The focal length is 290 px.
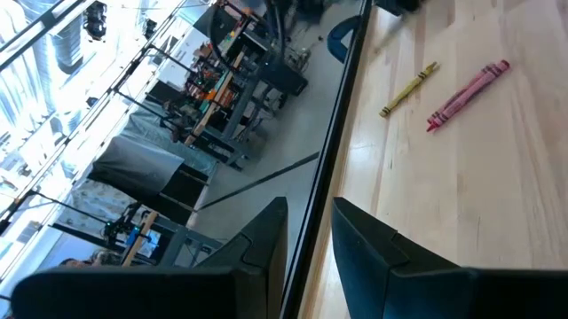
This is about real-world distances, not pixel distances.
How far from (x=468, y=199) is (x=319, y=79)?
3351 millimetres

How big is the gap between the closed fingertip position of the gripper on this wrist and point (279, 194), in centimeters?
262.1

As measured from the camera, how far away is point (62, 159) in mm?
3432

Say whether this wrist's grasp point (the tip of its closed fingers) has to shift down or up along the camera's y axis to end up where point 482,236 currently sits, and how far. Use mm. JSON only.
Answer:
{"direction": "down", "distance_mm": 37}

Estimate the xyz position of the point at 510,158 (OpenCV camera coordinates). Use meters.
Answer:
(0.177, -0.003, 0.224)

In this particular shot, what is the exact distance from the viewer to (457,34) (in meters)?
0.35

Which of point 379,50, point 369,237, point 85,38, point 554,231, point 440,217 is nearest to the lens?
point 369,237

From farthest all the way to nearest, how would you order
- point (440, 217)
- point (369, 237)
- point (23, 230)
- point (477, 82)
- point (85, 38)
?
point (85, 38), point (23, 230), point (477, 82), point (440, 217), point (369, 237)

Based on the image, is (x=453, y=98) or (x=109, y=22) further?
(x=109, y=22)

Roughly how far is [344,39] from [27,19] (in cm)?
364.8

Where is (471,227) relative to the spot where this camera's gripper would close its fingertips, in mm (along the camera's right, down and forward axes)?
(135, 32, 114)

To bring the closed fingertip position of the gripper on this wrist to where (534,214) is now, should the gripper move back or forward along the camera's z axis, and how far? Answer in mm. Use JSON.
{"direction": "forward", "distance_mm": 83}

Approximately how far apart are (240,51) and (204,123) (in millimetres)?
993

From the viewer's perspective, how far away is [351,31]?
2.208 ft

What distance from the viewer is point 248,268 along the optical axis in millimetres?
55

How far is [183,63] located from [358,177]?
144.33 inches

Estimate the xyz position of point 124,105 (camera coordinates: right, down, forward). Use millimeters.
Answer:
(-2035, -708, 3604)

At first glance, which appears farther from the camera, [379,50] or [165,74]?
[165,74]

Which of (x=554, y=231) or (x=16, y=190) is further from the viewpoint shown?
(x=16, y=190)

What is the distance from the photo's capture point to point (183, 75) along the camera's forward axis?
3479 millimetres

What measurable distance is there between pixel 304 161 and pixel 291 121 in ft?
3.25

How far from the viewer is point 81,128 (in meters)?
3.45

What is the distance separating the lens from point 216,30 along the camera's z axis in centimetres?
332.8

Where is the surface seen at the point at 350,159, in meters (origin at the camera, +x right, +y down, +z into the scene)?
(0.091, -0.004, 0.410)

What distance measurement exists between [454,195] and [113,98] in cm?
413.1

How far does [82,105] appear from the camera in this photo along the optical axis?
11.794 ft

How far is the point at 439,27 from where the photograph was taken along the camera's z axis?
390 millimetres
